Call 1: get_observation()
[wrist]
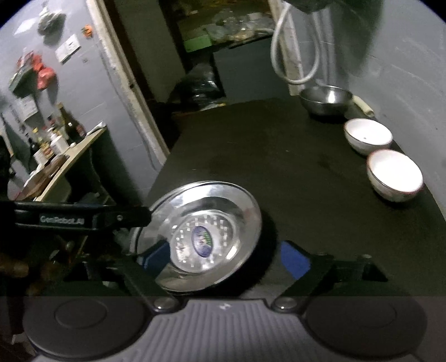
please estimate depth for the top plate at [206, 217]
It's roughly 11.0 inches from the lens.
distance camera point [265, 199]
Looks like 11.4 inches.
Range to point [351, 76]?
Close to 16.8 inches.
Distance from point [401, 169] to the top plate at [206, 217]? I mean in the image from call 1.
Estimated: 11.3 inches.
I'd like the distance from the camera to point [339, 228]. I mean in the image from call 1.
Point [339, 228] sits about 8.7 inches away.
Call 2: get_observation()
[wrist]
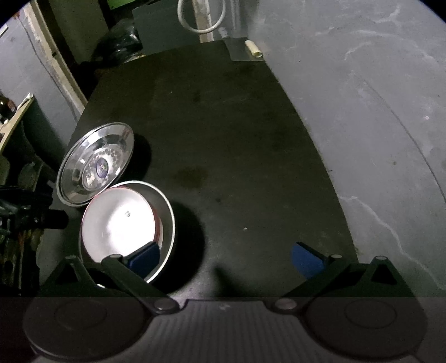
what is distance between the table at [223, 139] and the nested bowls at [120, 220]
It's about 7.6 inches.
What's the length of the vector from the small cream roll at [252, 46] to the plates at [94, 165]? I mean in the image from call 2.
18.5 inches or so.
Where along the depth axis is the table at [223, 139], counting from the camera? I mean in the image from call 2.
The camera is 12.4 inches from the table at [223, 139].
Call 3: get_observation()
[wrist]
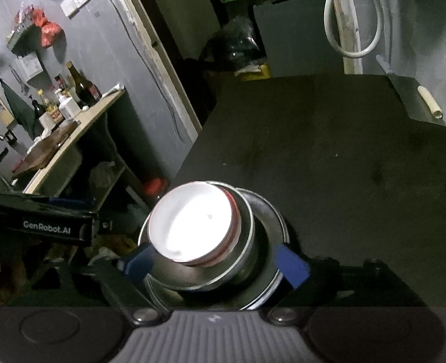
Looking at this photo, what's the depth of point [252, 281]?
Approximately 8.3 inches.
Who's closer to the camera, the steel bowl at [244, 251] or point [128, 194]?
Closer: the steel bowl at [244, 251]
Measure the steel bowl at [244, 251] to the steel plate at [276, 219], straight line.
Close to 2.4 inches.
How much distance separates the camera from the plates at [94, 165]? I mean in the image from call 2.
I'd say 12.2 inches.
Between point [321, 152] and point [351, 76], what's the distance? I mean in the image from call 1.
The distance is about 12.6 inches.
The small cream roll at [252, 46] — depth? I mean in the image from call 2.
Somewhere near 17.6 inches.
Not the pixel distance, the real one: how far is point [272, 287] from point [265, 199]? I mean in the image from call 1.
5.1 inches
